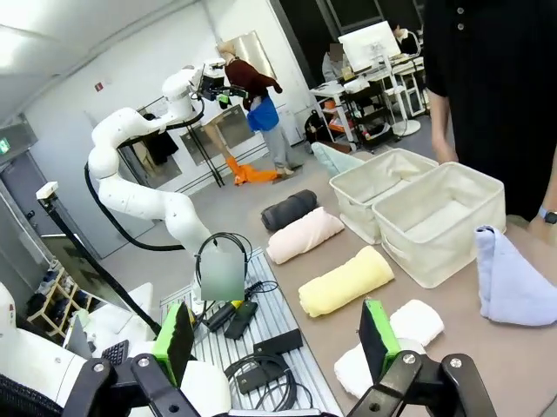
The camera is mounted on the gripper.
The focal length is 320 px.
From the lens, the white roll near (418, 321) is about 0.52 meters away.
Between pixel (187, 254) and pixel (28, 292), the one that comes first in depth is pixel (28, 292).
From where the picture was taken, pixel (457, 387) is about 0.09 meters away.
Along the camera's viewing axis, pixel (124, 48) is 3.40 meters out.
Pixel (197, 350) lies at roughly 0.98 meters from the camera.
